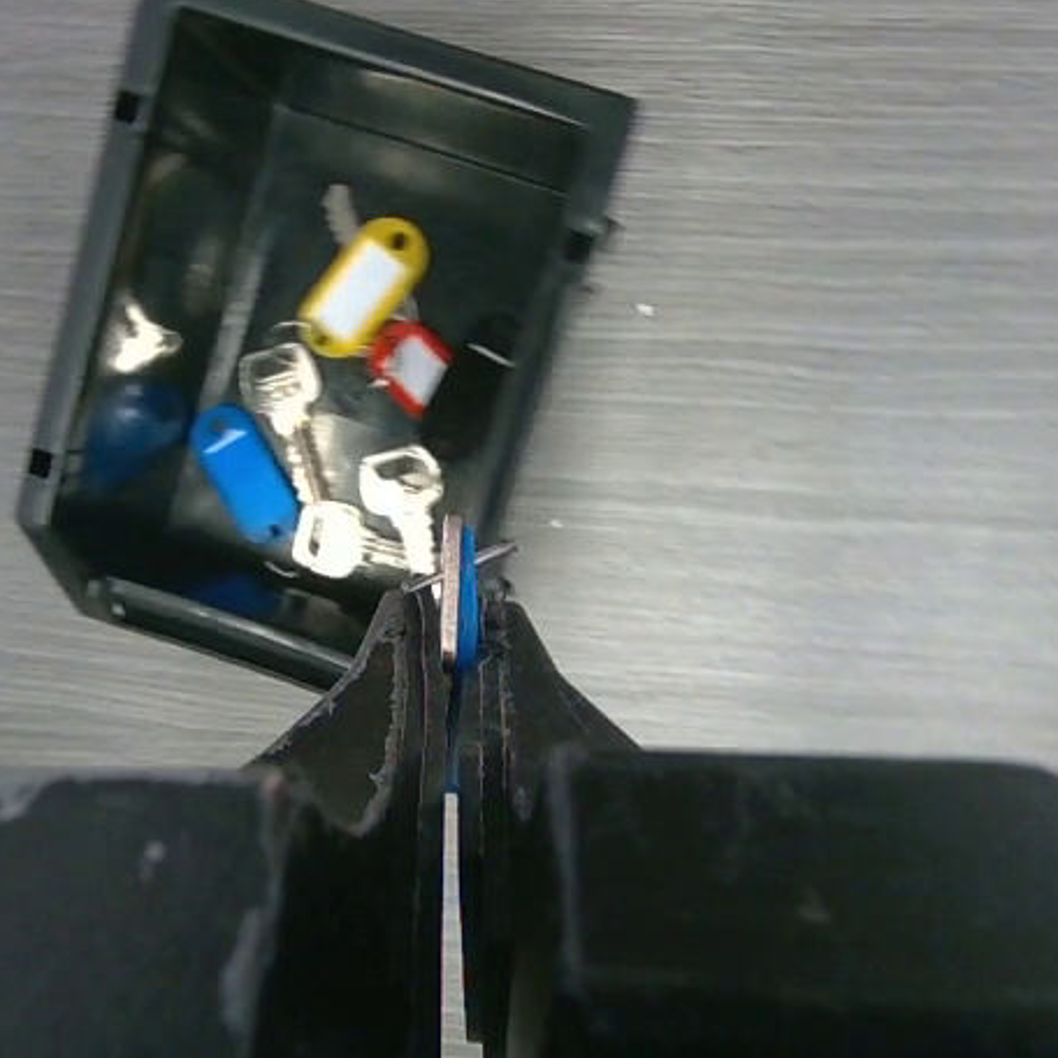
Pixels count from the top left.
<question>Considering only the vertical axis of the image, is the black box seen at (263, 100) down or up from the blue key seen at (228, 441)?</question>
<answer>up</answer>
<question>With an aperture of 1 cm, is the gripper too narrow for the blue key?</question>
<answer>yes</answer>
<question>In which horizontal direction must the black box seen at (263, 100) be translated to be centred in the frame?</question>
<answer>right</answer>
